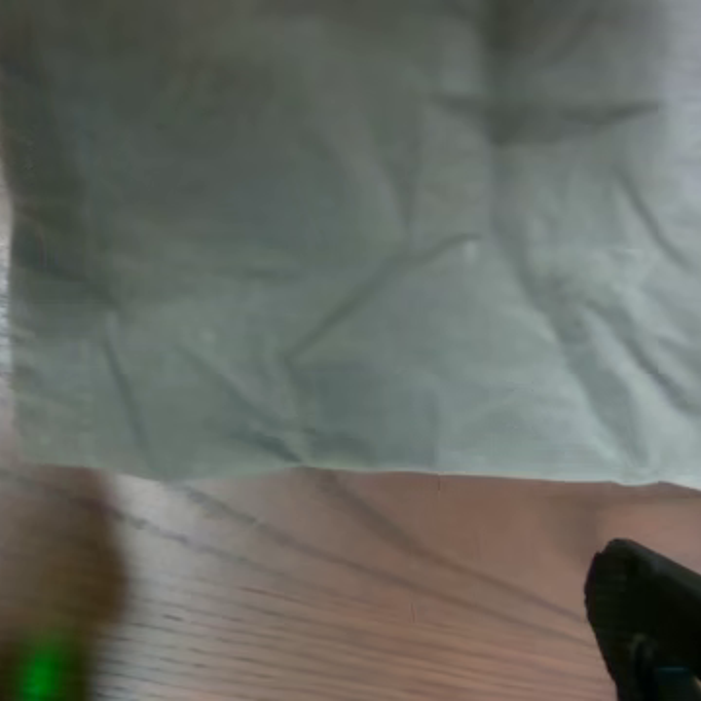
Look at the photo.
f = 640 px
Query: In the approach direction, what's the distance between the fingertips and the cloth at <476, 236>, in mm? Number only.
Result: 94
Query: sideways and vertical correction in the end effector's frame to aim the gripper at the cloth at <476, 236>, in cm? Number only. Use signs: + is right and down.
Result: 5.0, -2.6
